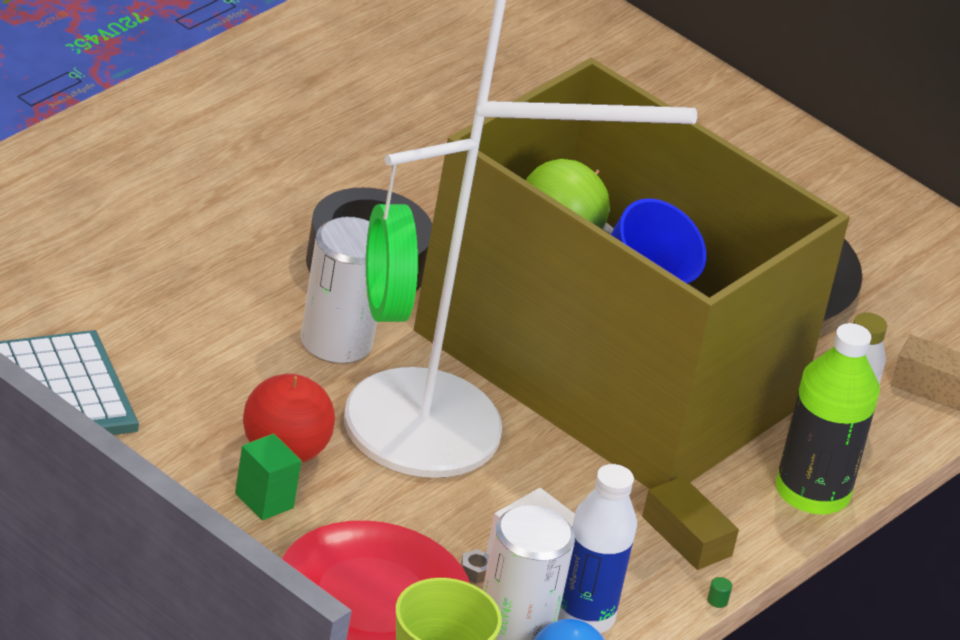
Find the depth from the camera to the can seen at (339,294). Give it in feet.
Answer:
12.2 feet.
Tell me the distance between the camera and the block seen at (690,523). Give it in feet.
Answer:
11.9 feet.
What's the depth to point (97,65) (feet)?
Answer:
17.3 feet.
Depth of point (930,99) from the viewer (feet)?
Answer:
13.4 feet.
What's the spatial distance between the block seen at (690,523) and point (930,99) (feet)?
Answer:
2.1 feet.
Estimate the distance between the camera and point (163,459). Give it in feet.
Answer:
12.0 feet.
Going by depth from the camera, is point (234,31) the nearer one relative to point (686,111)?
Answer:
No.
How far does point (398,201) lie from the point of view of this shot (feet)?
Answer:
12.8 feet.
